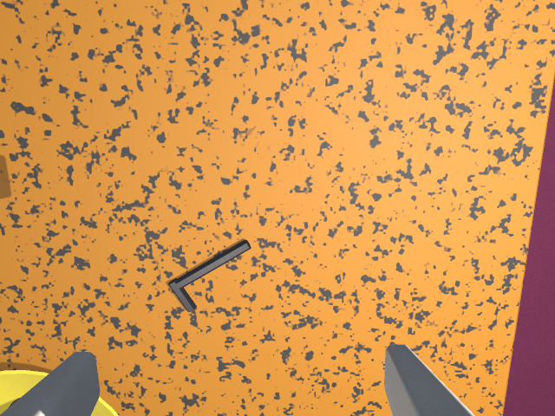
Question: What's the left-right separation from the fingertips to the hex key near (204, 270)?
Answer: left: 4.5 cm

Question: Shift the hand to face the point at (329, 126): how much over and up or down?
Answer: right: 5.1 cm, up: 3.2 cm

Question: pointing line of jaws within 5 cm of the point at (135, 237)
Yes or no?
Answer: no

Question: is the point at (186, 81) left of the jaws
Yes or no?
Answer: yes

